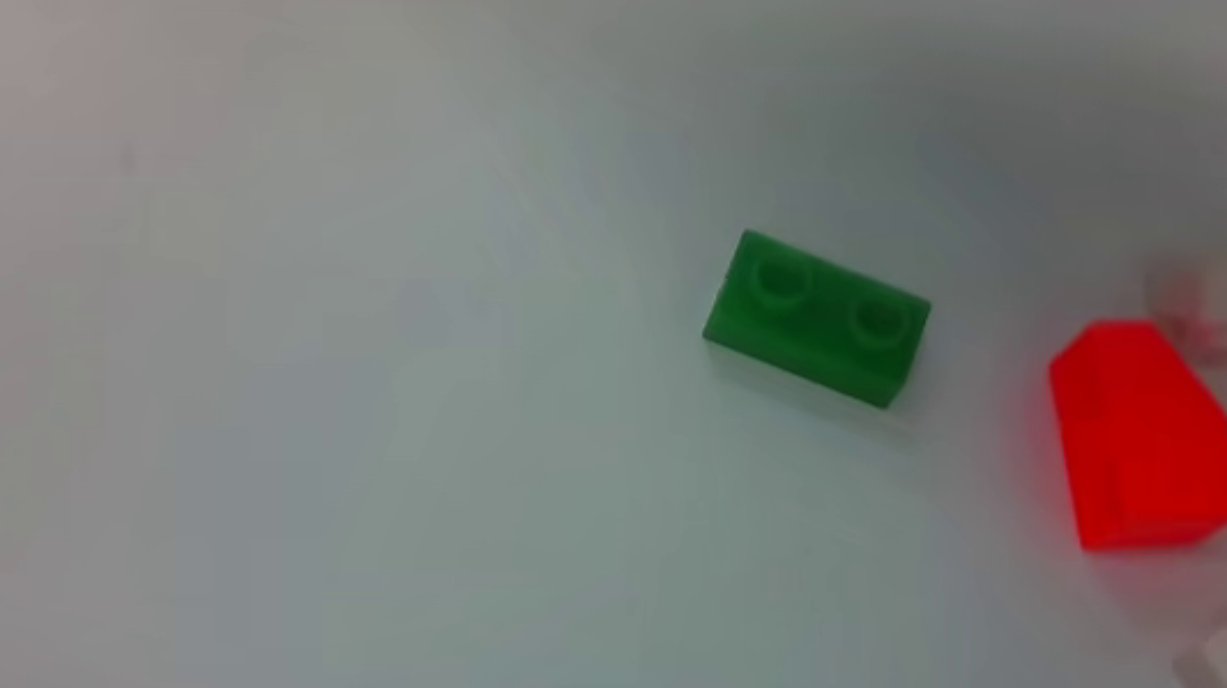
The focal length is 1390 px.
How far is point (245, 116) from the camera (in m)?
0.222
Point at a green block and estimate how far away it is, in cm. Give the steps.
Pixel: (793, 311)
Edges: (725, 283), (913, 358)
Span in the image = √((913 − 725)² + (358 − 283)²) = 202 px
Real span ≈ 3.1 cm
Depth = focal length × real span ÷ span in the image = 1390 × 3.1 ÷ 202 = 21.3 cm
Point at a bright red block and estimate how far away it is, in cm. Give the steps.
Pixel: (1156, 465)
Edges: (1131, 323), (1172, 543)
Span in the image = √((1172 − 1131)² + (543 − 323)²) = 224 px
Real span ≈ 3.4 cm
Depth = focal length × real span ÷ span in the image = 1390 × 3.4 ÷ 224 = 21.1 cm
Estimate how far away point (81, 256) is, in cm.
21.1
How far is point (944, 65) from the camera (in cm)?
24.2
